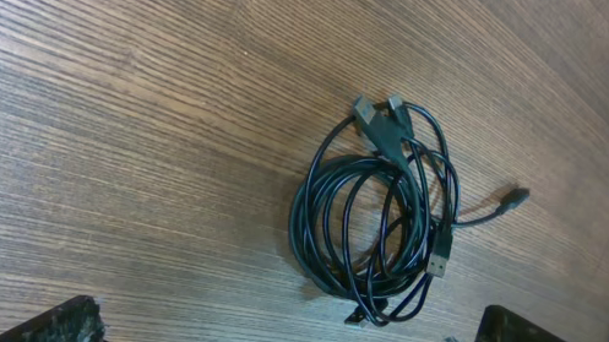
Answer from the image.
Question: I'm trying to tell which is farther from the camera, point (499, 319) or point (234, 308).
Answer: point (234, 308)

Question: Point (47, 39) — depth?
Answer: 6.2 inches

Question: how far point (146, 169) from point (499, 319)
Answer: 6.1 inches

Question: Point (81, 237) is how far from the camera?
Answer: 6.9 inches

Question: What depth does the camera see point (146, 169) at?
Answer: 7.3 inches

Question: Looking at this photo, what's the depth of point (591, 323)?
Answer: 16.8 inches

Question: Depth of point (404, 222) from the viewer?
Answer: 10.4 inches

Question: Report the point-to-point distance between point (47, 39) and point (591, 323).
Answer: 21.1 inches

